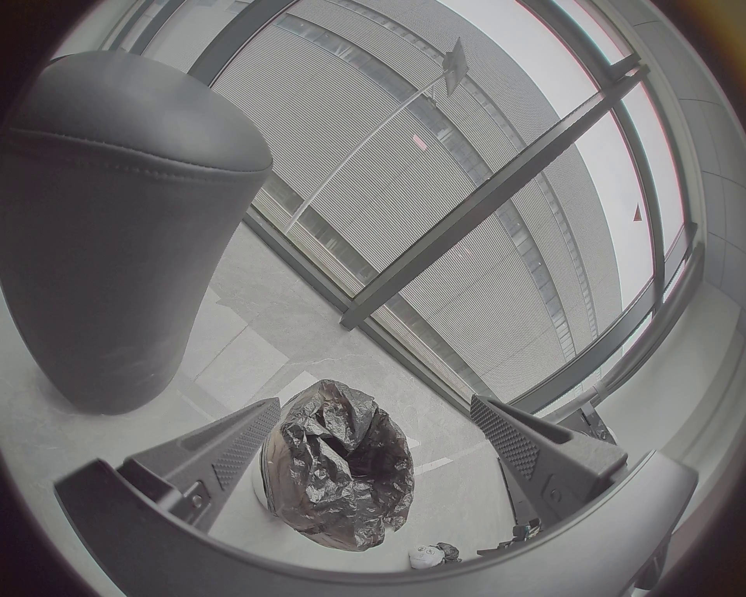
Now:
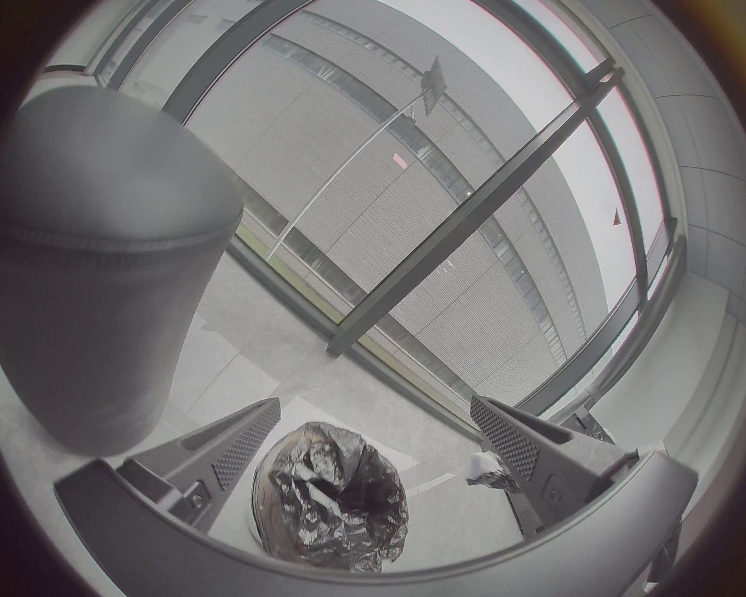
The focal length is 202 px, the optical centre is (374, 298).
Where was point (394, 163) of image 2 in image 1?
[413, 144]
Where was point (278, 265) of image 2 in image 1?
[294, 240]
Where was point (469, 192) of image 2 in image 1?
[487, 177]
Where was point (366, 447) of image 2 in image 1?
[378, 410]
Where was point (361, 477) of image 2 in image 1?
[370, 440]
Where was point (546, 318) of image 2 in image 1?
[559, 313]
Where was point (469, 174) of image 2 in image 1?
[490, 158]
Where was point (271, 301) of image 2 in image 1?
[287, 275]
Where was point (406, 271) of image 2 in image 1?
[422, 250]
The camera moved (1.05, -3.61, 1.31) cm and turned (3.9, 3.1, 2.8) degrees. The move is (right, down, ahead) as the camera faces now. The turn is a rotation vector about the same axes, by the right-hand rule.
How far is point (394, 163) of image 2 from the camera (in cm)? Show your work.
Same point in image 1: (413, 144)
Lens distortion: too large to triangulate
Depth ≈ 72.6 cm
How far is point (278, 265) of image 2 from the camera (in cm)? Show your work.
Same point in image 1: (294, 240)
Lens distortion: small
Without the rotation = (294, 240) rotated by (-3.9, -3.1, -2.8) degrees = (280, 258)
Shift in y = 258 - 265 = -7 px, too small to triangulate
Depth ≈ 90.1 cm
